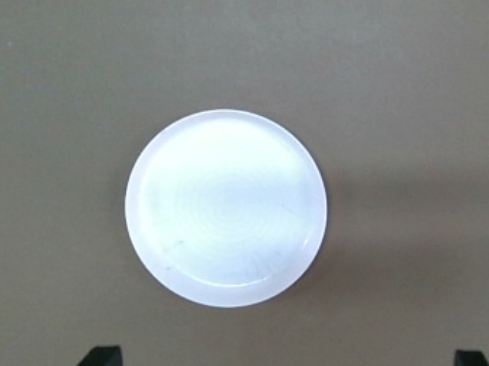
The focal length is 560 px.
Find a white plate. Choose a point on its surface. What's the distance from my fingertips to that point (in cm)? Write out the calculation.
Where the fingertips would meet: pixel (293, 363), depth ≈ 16.4 cm
White plate: pixel (227, 208), depth ≈ 52.9 cm
Forward = object depth - fingertip depth = 52.9 - 16.4 = 36.5 cm
Right of the fingertips ≈ -8.6 cm
Down from the fingertips ≈ -1.3 cm
Distance = sqrt(forward^2 + right^2 + down^2) = sqrt(36.5^2 + (-8.6)^2 + (-1.3)^2) = 37.5 cm
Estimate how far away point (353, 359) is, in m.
0.548
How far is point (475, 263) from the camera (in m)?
0.541
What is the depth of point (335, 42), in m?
0.518
